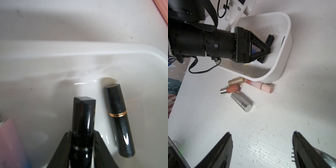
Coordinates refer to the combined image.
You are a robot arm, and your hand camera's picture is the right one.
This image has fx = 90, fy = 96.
[request] gripper to the silver lipstick at x=241, y=102: go left or go right?
[reply] left
[request] How far should I advance the hand so its fingertips are level with the silver lipstick at x=241, y=102? Answer in cm. Number only.
[reply] 15
[request] Would a 10 centimetres advance of the TCP along its approach vector fall short of the gold tube at x=236, y=81? Answer yes or no.
[reply] Yes.
[request] side-to-side offset of the gold tube at x=236, y=81 from fingertips
Answer in cm.
[reply] 8 to the left
[request] how far do I still have to push forward to be even with the pink gloss at x=260, y=85
Answer in cm. Number only.
[reply] 16
